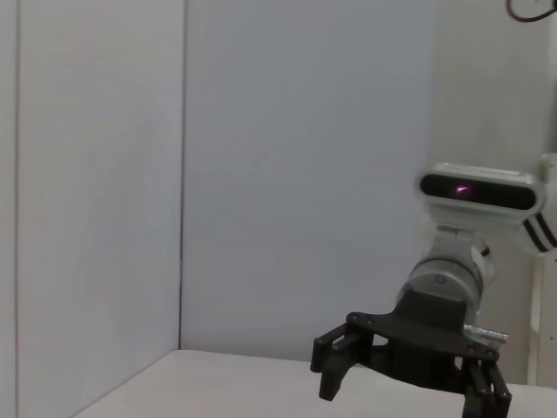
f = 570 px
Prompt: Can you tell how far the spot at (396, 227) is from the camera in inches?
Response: Approx. 34.6 inches.

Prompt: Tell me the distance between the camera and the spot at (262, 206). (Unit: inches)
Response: Approx. 36.0 inches.

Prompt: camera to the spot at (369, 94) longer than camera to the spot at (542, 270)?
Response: No.

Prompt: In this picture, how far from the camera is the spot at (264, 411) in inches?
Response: Approx. 27.7 inches.

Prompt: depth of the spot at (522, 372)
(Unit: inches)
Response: Approx. 88.4 inches.

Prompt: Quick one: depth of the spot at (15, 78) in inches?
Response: Approx. 21.7 inches.

